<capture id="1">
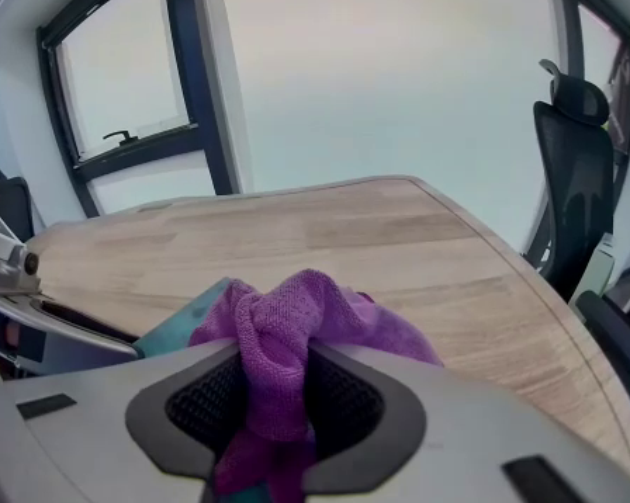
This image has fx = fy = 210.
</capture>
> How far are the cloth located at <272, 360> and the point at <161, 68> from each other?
41 inches
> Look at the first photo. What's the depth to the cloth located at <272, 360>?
3 inches
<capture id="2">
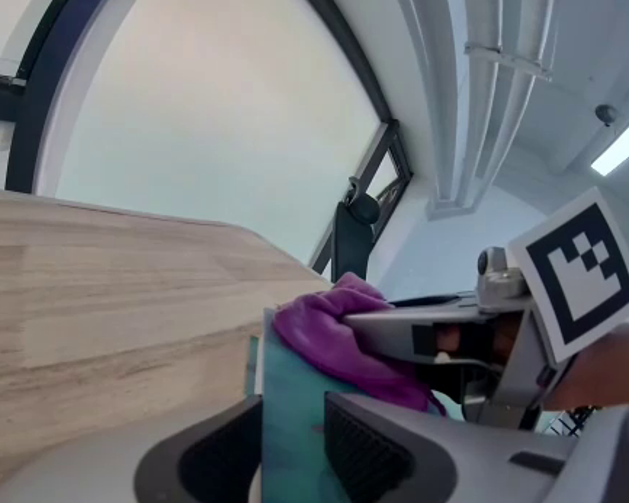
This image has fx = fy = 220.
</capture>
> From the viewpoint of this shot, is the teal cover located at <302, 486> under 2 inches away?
no
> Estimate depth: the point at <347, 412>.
3 inches
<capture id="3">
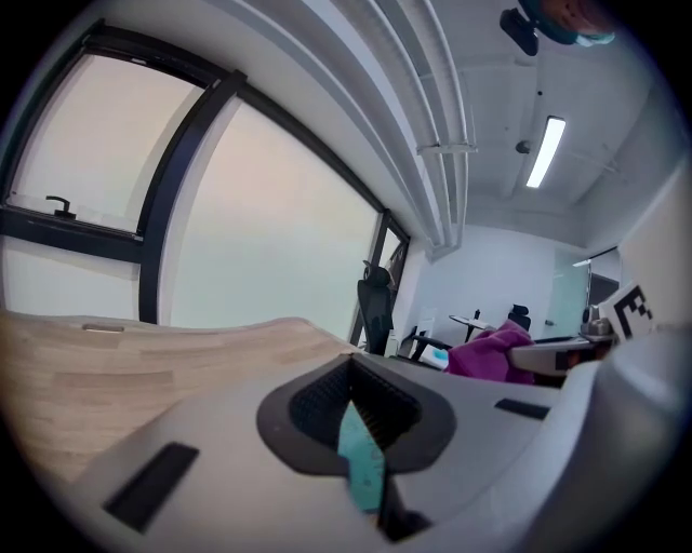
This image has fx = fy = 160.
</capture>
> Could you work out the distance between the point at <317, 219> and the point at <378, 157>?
23 inches
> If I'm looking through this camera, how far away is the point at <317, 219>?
43 inches
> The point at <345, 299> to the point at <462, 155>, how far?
61 inches
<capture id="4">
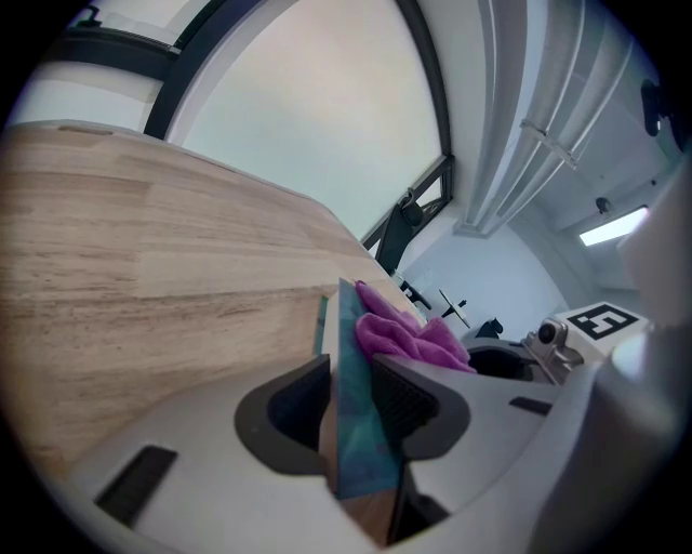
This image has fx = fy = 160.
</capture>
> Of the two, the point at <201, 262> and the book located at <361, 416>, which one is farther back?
the point at <201, 262>
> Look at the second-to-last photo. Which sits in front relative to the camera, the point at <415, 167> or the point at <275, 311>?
the point at <275, 311>
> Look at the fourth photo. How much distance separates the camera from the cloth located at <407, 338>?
4 inches
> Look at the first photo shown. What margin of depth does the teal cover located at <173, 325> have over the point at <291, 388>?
2 inches
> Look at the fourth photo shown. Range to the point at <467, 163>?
43 inches
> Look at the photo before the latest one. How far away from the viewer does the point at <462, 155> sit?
35 inches
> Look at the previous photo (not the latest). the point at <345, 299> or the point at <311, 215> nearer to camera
the point at <311, 215>
